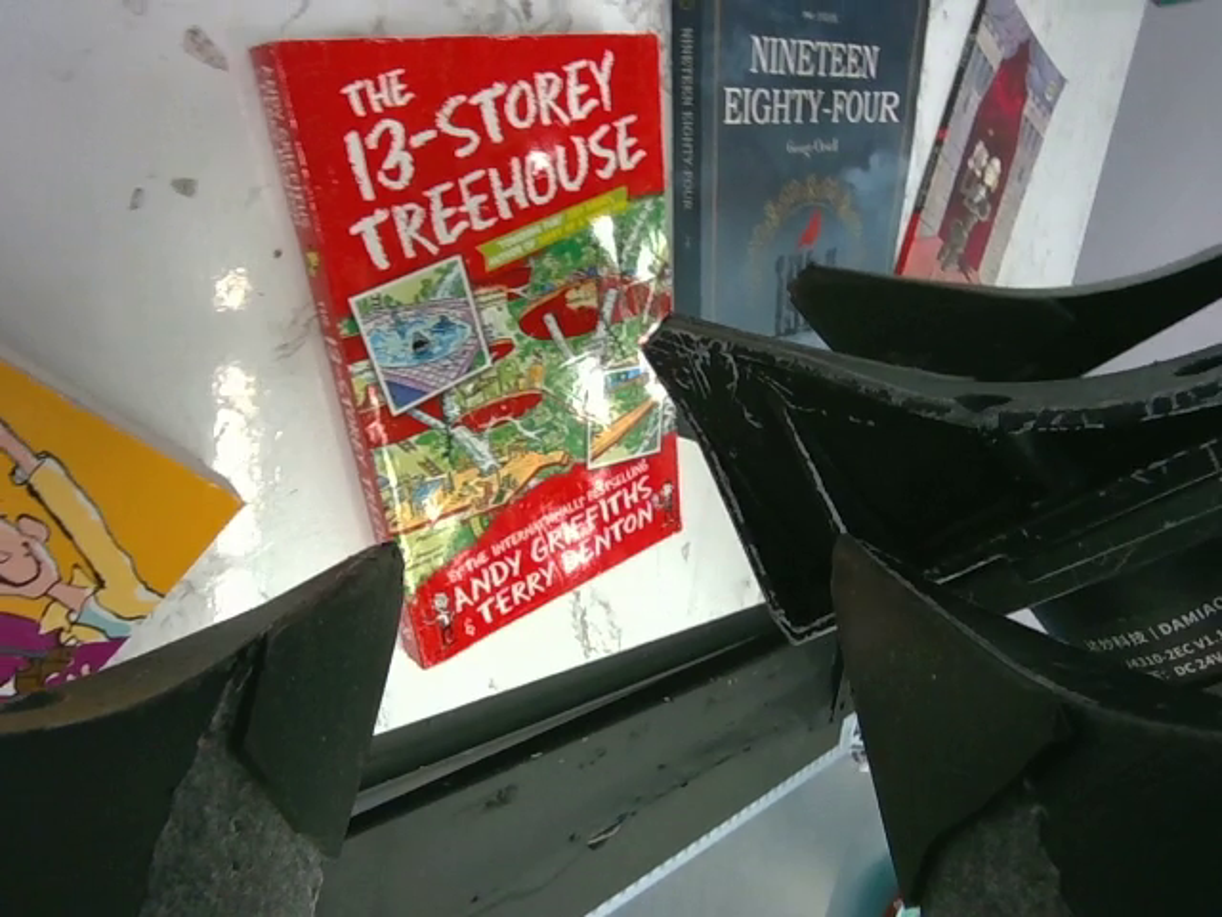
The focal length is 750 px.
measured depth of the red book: 0.245m.
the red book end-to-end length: 0.197m.
